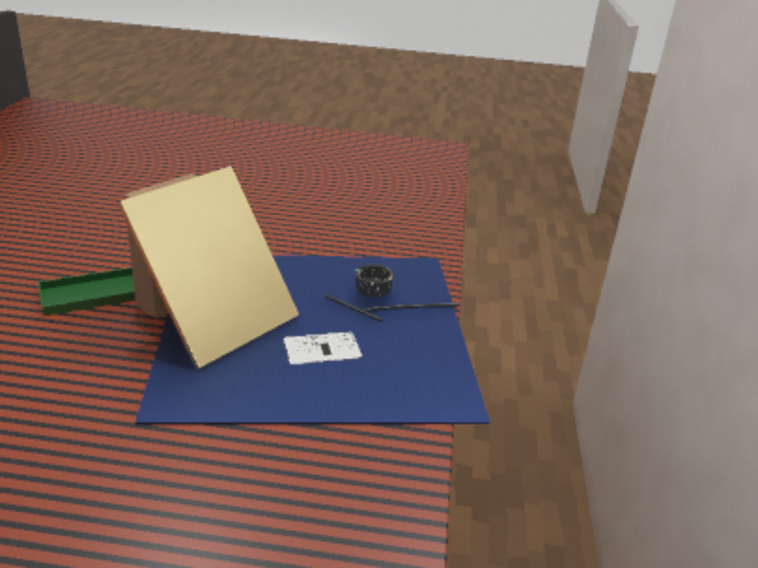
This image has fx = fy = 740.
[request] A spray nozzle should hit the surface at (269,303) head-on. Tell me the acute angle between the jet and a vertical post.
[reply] 53 degrees
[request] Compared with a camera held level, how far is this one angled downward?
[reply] 30 degrees
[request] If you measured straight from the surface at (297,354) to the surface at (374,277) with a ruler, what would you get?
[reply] 20.5 centimeters
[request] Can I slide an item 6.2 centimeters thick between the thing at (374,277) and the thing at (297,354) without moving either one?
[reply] yes
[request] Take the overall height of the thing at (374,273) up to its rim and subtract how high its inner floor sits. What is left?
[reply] 1.8 centimeters
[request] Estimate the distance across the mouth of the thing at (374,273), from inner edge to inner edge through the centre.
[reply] 4.4 centimeters
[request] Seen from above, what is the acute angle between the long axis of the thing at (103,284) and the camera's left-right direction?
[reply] 26 degrees
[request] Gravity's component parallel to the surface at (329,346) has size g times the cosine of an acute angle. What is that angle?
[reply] 90 degrees
